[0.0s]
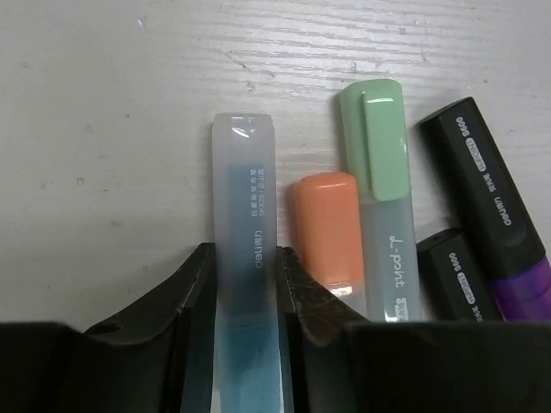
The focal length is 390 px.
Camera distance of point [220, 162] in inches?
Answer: 5.3 in
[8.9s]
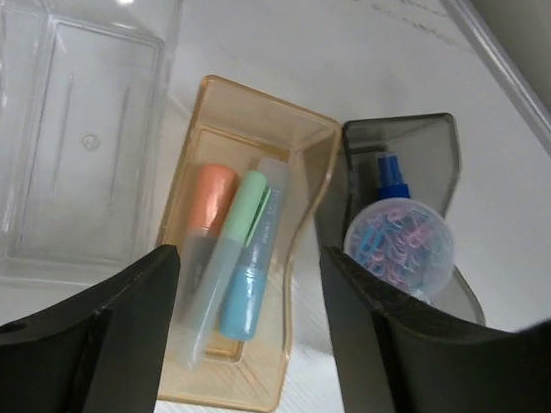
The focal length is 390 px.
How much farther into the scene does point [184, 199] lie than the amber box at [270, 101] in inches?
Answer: 1.7 in
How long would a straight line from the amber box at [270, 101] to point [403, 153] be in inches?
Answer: 4.8 in
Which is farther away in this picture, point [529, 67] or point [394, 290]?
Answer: point [529, 67]
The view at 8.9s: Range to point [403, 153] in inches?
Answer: 11.1 in
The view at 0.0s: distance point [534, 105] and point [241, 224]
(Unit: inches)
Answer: 5.4 in
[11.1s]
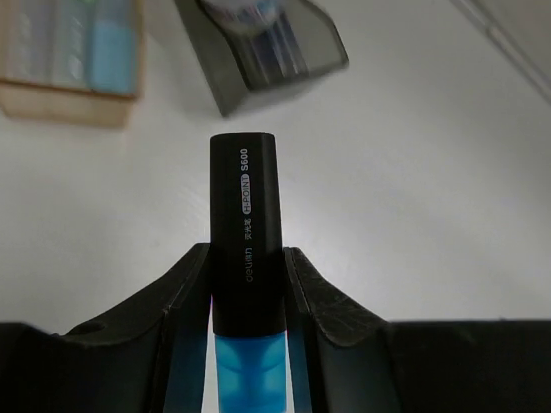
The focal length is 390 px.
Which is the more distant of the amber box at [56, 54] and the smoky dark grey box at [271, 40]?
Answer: the smoky dark grey box
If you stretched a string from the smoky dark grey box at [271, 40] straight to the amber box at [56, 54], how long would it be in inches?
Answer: 5.2 in
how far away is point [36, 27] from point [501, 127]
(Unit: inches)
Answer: 17.0 in
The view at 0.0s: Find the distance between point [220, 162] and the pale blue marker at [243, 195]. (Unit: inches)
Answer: 0.5 in
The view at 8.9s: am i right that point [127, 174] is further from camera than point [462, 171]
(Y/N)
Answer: N
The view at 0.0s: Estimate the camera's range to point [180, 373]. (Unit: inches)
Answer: 3.0 in
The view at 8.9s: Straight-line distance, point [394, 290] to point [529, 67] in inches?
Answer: 15.4 in
